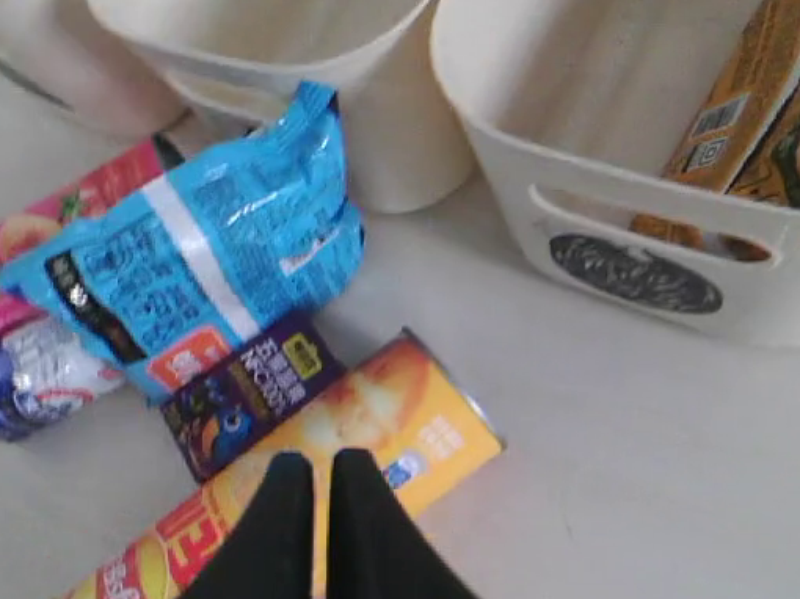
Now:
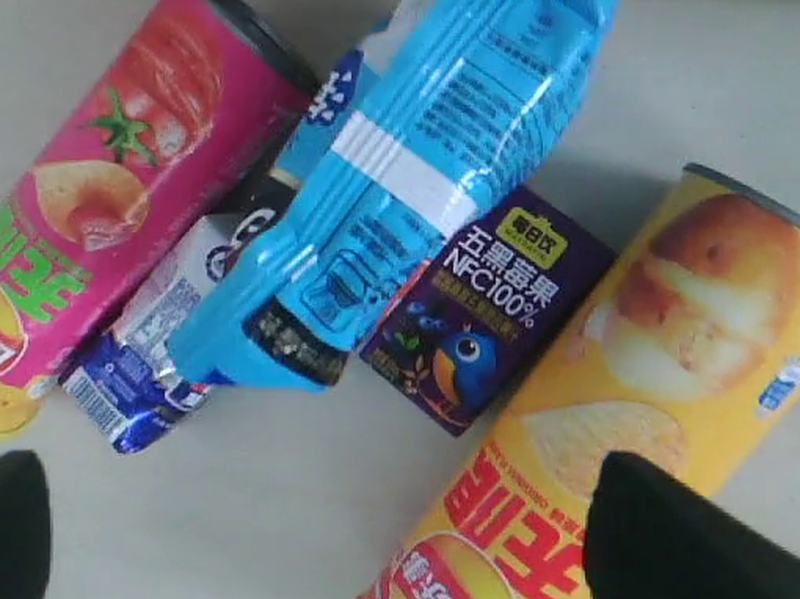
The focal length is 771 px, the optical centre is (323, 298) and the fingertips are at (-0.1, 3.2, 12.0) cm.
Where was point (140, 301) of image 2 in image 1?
[31, 322]
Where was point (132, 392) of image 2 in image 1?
out of view
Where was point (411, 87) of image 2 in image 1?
[196, 172]
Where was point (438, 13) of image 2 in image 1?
[228, 147]
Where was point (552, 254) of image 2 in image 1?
[311, 371]
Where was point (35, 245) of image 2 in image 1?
out of view
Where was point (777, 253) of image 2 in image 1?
[414, 373]
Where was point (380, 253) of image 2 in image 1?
[140, 245]
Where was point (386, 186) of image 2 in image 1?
[160, 216]
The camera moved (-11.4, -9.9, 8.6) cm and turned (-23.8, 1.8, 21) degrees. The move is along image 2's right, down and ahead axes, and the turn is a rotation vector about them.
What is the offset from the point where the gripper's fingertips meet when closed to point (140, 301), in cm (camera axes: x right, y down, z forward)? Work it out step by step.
Match in image 1: (31, 322)
Lens distortion: small
Without the rotation = (31, 322) rotated by (23.8, -1.8, -21) degrees = (-42, 112)
Disparity in y = 112 − 301 = -189 px
Pixels from centre = 112 − 298 = -186 px
Depth = (focal length × move down − pixels from centre × move ahead) / disparity = (771 × (-9.9) − (-186) × 8.6) / (-189) = (-7632.9 − (-1599.6)) / (-189) = -6033.3 / (-189) = 31.9 cm
Right of the camera = (x − centre x) × depth / focal length = (140 − 323) × 31.9 / 771 = -7.6 cm
Down from the camera = (y − centre y) × depth / focal length = (301 − 298) × 31.9 / 771 = 0.1 cm
Offset = (right, down, depth) − fingertips = (-7.6, 0.1, 31.9) − (-0.1, 3.2, 12.0) = (-7.5, -3.1, 19.9) cm
If I closed now, would that point be between the fingertips? no
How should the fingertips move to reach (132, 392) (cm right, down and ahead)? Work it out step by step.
Match in image 1: out of view, so can't triangulate
Depth by eye ≈ 31.6 cm
Right of the camera = (x − centre x) × depth / focal length = (132 − 323) × 31.6 / 771 = -7.8 cm
Down from the camera = (y − centre y) × depth / focal length = (392 − 298) × 31.6 / 771 = 3.9 cm
Offset = (right, down, depth) − fingertips = (-7.8, 3.9, 31.6) − (-0.1, 3.2, 12.0) = (-7.7, 0.7, 19.6) cm
If I closed now, would that point be between the fingertips? no
